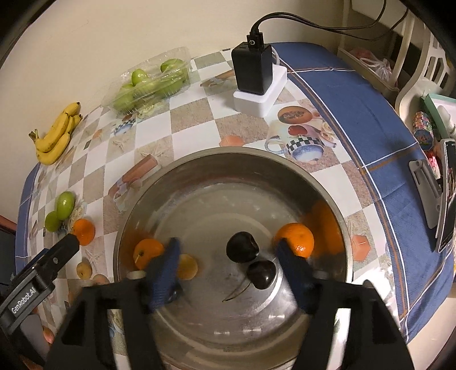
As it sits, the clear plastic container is 2.2 in tall.
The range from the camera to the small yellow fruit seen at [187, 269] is 5.9 in.
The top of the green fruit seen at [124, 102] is 2.2 in above the table.
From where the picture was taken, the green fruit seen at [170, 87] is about 9.9 in away.
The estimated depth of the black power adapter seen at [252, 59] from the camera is 5.8 in.
